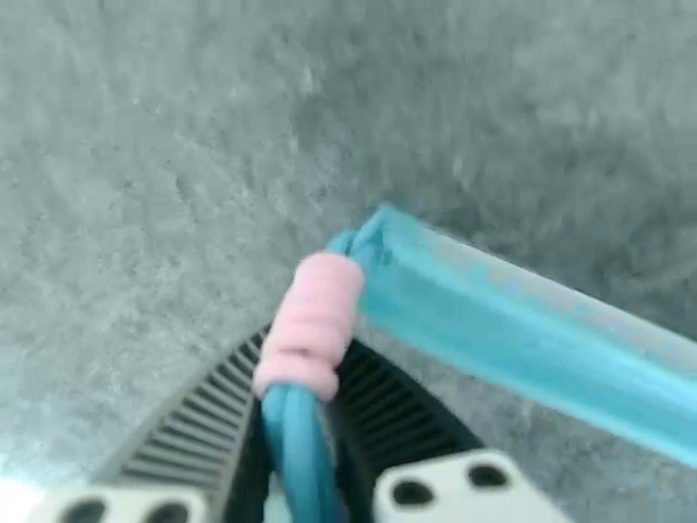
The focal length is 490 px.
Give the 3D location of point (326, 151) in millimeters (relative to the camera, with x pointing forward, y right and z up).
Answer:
(217, -10, 50)

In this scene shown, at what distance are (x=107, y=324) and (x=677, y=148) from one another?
264mm

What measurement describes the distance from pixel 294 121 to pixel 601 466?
0.683 ft

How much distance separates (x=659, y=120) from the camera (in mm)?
205

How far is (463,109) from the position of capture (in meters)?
0.210

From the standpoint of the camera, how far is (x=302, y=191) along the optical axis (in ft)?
0.719

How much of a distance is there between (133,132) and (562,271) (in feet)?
0.656

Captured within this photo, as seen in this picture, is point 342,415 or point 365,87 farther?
point 365,87

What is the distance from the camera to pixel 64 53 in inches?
8.68

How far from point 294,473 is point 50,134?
0.211 m

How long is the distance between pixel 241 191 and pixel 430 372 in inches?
4.67

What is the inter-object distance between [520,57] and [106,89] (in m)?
0.180

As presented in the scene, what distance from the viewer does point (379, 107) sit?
213 millimetres

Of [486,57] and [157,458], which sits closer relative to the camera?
[157,458]

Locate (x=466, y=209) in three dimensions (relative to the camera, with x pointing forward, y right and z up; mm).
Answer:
(214, 52, 24)

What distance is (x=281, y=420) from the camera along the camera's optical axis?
3.61 inches

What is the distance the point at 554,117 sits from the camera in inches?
8.15

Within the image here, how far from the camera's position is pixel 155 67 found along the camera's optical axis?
0.218 metres

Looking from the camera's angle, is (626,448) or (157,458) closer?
(157,458)

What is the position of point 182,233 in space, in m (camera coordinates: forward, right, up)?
(0.225, -0.076, 0.014)

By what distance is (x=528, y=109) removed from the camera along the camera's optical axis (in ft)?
0.680
